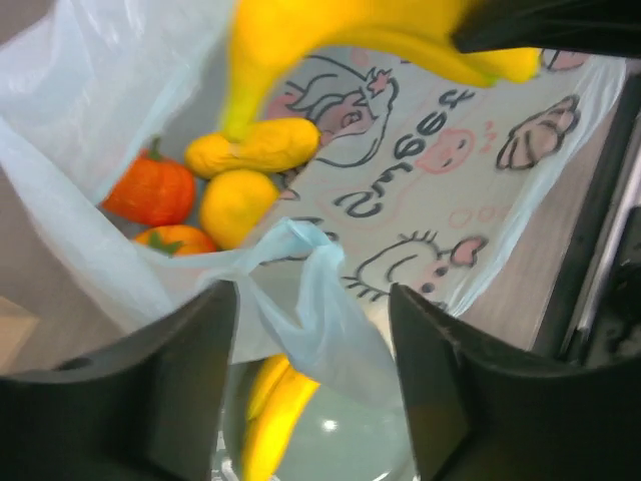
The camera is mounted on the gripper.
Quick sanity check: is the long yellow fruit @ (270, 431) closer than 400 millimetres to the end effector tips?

Yep.

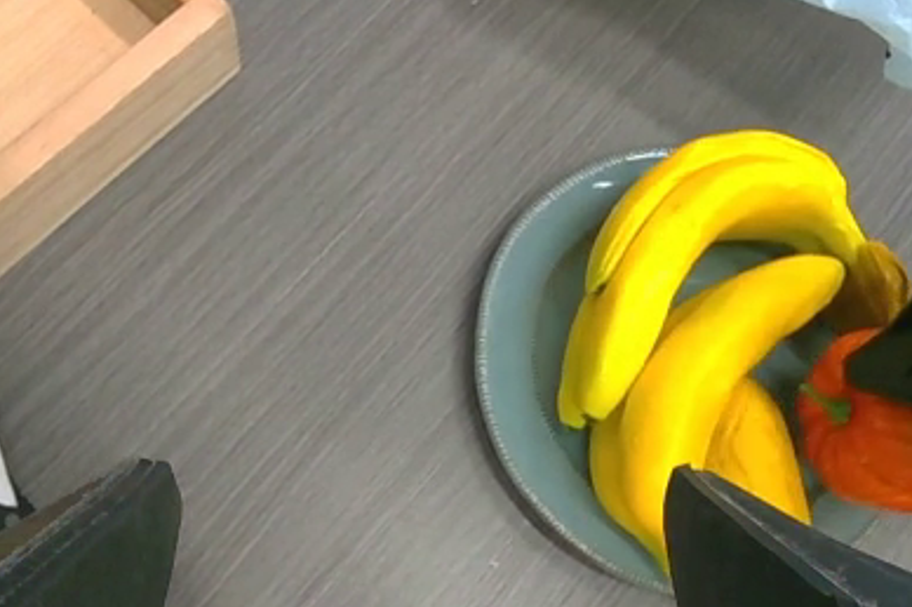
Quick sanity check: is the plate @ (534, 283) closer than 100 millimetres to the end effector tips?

Nope.

